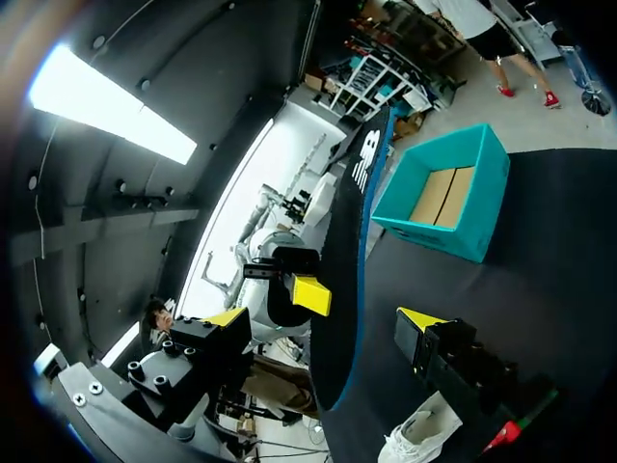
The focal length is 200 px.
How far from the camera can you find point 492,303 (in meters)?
0.274

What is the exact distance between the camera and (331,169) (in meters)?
4.739

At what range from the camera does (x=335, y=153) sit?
432.6 centimetres

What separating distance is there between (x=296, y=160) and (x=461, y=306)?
4.763 metres

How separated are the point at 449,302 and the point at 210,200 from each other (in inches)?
196.76

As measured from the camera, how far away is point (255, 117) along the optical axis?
4070mm

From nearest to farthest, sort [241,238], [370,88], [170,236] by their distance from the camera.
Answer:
[241,238], [370,88], [170,236]

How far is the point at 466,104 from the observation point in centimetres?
175.3

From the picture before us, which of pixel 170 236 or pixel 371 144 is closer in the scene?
pixel 371 144

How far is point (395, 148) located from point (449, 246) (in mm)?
3585

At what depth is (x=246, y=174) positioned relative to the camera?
14.500 feet

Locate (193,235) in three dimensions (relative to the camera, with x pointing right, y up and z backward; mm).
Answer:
(-3226, 37, -4270)

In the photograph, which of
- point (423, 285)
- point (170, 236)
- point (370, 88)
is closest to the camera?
point (423, 285)

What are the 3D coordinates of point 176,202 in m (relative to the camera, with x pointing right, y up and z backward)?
(-3.190, 0.766, -3.514)

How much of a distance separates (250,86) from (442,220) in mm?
5020

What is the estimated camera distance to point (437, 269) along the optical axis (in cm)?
46.0

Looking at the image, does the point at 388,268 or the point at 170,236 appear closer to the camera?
the point at 388,268

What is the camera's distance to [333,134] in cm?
459.4

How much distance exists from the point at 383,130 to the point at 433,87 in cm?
338.2

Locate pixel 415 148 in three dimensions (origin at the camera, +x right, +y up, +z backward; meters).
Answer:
(0.312, 0.305, -0.596)

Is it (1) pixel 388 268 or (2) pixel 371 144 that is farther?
(1) pixel 388 268

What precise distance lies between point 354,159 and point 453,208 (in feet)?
1.584

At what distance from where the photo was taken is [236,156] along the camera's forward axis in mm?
4200
